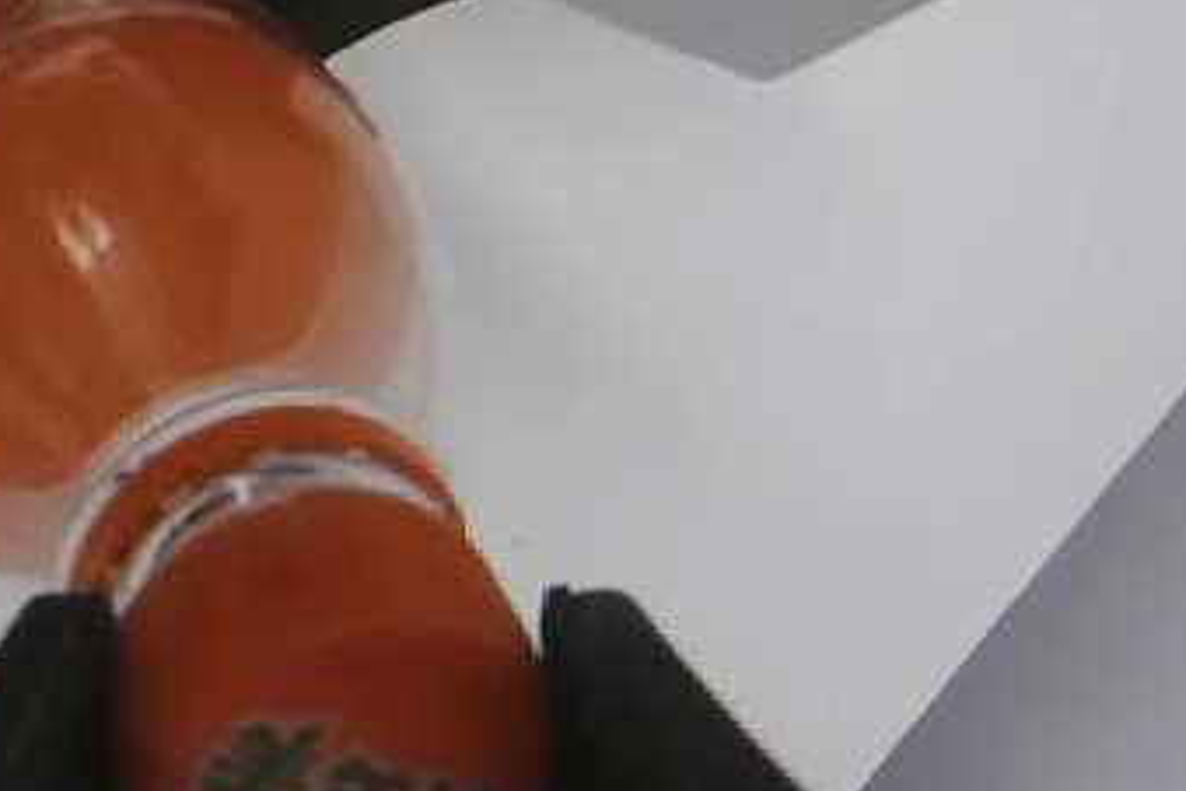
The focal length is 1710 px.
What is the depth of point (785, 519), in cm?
44.1
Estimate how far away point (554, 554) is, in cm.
41.7
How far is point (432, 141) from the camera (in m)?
0.365
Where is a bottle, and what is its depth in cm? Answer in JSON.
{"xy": [106, 229], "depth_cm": 14.3}
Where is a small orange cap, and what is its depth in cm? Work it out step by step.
Pixel: (330, 712)
Edge pixels: (118, 770), (534, 659)
Span in the image = √((534 - 118)² + (770 - 659)²) = 431 px
Physical span ≈ 2.8 cm
Distance = focal length × physical span / span in the image = 1710 × 2.8 / 431 = 11.1 cm
